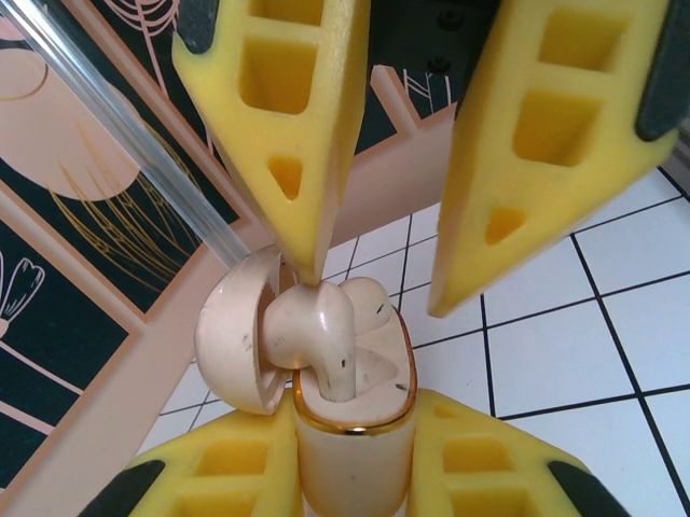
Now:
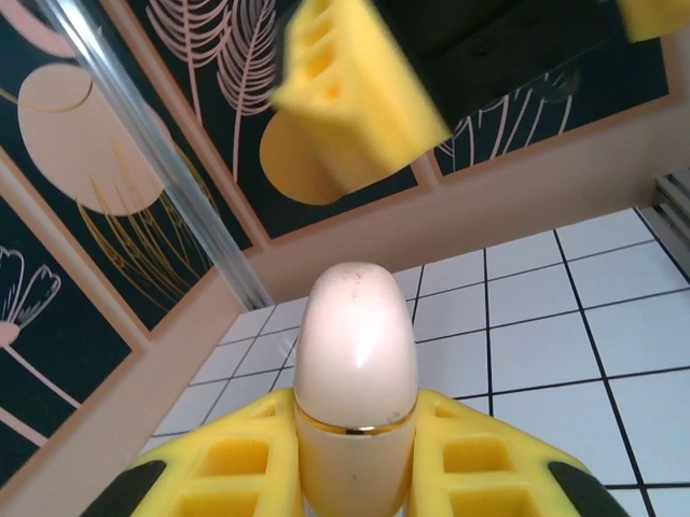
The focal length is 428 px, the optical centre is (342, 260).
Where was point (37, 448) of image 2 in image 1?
[44, 437]
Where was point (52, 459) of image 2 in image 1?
[61, 445]
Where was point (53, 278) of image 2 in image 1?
[36, 269]
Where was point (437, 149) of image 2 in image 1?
[411, 91]
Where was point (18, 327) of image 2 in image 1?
[7, 321]
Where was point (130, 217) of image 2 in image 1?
[108, 200]
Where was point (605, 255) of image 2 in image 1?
hidden
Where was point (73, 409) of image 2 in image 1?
[76, 396]
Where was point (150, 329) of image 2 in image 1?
[144, 311]
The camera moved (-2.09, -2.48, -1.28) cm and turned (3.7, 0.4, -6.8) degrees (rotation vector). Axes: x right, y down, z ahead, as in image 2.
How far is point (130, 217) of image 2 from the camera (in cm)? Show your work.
Same point in image 1: (108, 200)
Lens distortion: small
Without the rotation = (108, 200) rotated by (-3.7, -0.4, 6.8) degrees = (113, 200)
Parallax in x = 113 − 130 = -17 px
Pixels from centre = 113 − 342 = -229 px
Depth = (focal length × move right − pixels from centre × move ahead) / parallax = (428 × (-2.09) − (-229) × (-1.28)) / (-17) = (-894.52 − 293.12) / (-17) = -1187.64 / (-17) = 69.9 cm
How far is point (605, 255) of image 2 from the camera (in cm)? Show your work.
Same point in image 1: hidden, so can't triangulate
Estimated depth ≈ 51.1 cm
